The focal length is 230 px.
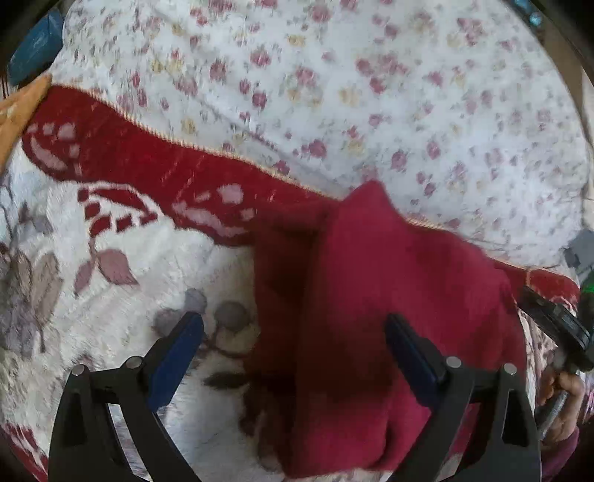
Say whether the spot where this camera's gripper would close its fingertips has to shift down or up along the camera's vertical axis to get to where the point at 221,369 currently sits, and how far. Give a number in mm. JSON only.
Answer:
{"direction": "down", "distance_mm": 49}

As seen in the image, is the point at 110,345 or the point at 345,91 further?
the point at 345,91

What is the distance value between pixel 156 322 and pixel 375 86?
0.338 metres

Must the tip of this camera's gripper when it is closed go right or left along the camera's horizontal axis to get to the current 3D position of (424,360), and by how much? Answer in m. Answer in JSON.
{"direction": "right", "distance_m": 0.051}

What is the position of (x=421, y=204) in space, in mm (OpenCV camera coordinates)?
(193, -66, 301)

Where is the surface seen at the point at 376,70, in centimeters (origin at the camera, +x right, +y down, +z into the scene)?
(10.6, -22.7, 21.1)

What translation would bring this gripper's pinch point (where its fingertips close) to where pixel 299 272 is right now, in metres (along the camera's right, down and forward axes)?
(0.004, -0.016, 0.044)

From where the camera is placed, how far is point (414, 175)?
276mm

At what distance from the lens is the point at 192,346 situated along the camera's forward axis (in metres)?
0.095

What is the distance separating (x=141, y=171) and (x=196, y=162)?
72 mm

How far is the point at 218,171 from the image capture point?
0.812 ft

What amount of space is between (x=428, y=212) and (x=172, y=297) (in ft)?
1.156

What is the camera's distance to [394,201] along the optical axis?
0.301 meters

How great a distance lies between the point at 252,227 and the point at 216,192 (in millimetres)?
54

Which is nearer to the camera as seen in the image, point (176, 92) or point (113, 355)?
point (113, 355)

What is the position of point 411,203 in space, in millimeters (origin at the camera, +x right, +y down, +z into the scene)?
(175, -67, 301)

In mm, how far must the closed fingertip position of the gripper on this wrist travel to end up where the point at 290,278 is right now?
42

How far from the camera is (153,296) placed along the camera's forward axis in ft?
0.475

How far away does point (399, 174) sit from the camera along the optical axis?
0.277 metres

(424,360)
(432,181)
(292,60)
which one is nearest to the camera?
(424,360)

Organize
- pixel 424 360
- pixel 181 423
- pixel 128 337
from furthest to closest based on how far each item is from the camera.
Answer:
pixel 128 337, pixel 181 423, pixel 424 360

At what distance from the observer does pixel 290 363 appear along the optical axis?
0.480ft

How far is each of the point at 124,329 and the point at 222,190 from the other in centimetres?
16.3

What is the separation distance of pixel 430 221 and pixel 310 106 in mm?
251

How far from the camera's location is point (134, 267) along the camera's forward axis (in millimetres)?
164

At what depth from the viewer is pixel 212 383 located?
128 mm

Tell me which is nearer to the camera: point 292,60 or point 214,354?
point 214,354
